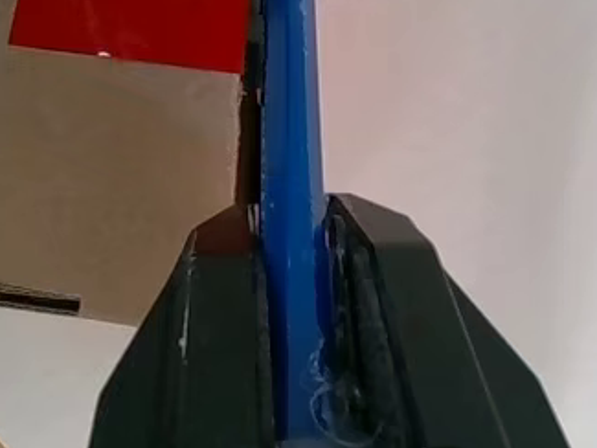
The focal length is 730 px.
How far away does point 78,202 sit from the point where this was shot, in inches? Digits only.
5
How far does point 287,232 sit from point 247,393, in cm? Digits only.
2
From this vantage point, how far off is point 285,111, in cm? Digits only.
9
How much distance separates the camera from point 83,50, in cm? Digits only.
13
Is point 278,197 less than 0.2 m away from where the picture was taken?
yep
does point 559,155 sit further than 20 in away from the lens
nope
